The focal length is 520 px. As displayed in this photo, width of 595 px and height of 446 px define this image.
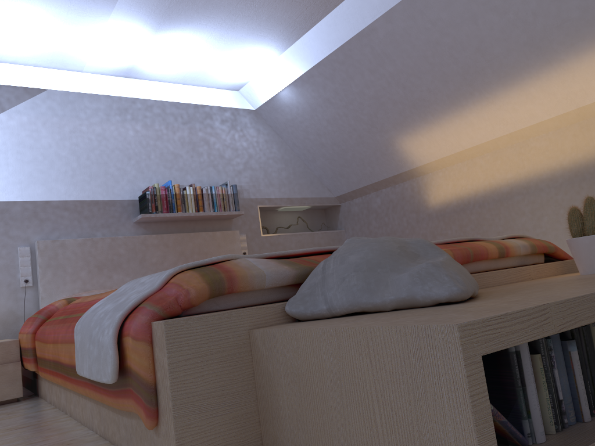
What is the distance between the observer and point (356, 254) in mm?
1422

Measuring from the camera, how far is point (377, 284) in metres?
1.28

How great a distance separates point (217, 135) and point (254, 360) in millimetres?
3797

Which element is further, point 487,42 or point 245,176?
point 245,176

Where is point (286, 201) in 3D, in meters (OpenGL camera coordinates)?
(-0.11, 0.22, -5.12)

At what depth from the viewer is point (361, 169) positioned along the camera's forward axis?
4916 mm

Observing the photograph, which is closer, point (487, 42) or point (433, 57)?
point (487, 42)

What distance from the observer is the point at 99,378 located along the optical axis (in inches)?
53.4

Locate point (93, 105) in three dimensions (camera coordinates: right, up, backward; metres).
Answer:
(-1.67, 0.96, -4.22)

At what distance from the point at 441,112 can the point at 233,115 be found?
200cm

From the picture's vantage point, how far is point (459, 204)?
4.24 metres

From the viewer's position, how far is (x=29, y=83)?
13.1 ft

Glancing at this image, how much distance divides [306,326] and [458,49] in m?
2.95

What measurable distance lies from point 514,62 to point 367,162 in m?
1.71

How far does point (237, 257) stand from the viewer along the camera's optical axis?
153 cm

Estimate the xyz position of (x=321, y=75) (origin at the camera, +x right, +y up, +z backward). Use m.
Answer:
(0.20, 1.24, -4.32)

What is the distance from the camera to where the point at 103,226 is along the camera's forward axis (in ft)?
13.4

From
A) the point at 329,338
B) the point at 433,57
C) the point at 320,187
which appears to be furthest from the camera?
the point at 320,187

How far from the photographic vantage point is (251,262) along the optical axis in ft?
4.83

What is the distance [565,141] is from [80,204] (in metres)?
3.58

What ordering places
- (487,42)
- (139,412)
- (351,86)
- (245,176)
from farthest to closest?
1. (245,176)
2. (351,86)
3. (487,42)
4. (139,412)

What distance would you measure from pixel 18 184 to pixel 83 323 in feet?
8.77

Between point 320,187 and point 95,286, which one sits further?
point 320,187
